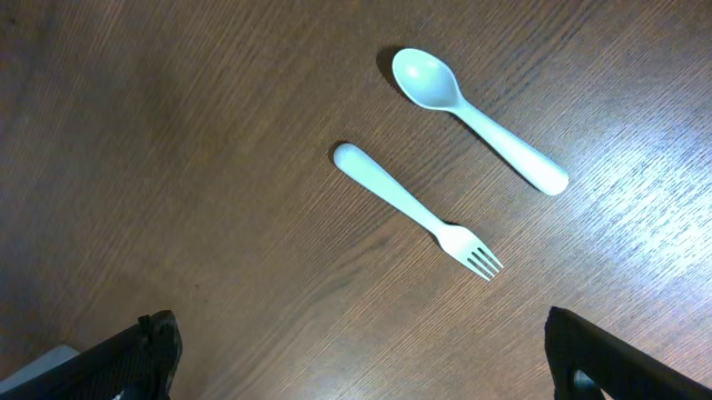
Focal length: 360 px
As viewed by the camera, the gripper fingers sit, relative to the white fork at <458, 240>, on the left.
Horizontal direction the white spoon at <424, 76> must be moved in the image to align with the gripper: left.
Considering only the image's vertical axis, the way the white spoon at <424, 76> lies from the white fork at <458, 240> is up.
